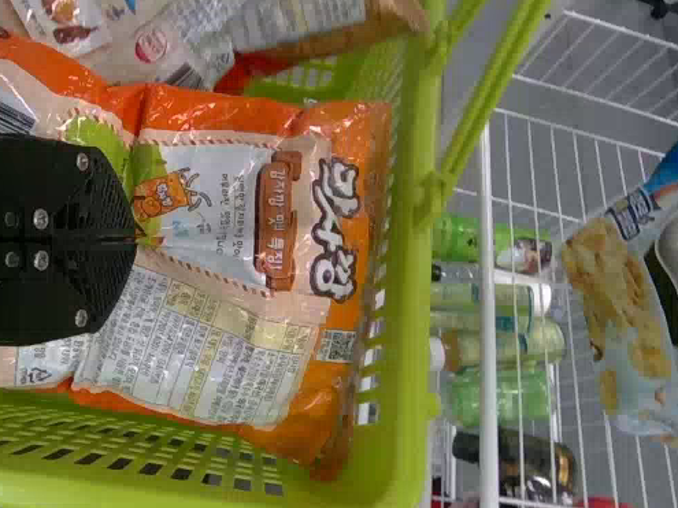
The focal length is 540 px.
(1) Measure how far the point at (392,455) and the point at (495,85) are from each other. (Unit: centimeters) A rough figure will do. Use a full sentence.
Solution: The direct distance between the point at (392,455) and the point at (495,85) works out to 14 cm.
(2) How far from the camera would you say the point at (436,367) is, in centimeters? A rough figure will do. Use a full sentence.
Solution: Measured from the camera, the point at (436,367) is 66 cm away.
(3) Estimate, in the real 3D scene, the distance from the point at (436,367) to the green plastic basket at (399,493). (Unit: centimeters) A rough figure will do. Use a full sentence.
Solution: A straight line from the point at (436,367) to the green plastic basket at (399,493) would be 49 cm long.
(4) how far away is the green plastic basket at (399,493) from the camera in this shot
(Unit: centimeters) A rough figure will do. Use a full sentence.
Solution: From the viewpoint of this photo, the green plastic basket at (399,493) is 19 cm away.
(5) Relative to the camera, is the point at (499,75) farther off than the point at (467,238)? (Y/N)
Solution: N
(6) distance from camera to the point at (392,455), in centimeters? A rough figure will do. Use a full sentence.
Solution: The scene depth at the point at (392,455) is 20 cm.
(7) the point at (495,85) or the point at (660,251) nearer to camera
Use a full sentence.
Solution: Weighing the point at (495,85) against the point at (660,251) for camera distance, the nearer is the point at (495,85).
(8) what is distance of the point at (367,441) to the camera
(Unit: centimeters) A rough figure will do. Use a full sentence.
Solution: Measured from the camera, the point at (367,441) is 22 cm away.
